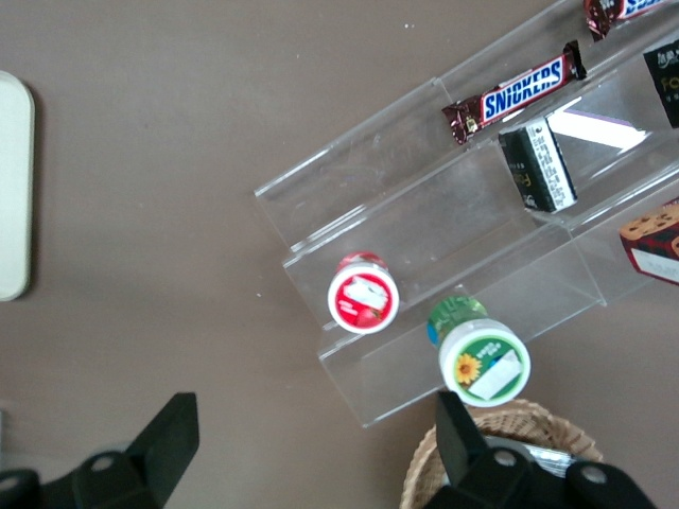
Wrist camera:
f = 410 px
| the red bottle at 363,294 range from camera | 32 cm |
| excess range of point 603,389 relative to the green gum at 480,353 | 25 cm |
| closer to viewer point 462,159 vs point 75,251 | point 462,159 |
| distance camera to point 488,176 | 39 cm |
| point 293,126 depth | 46 cm |
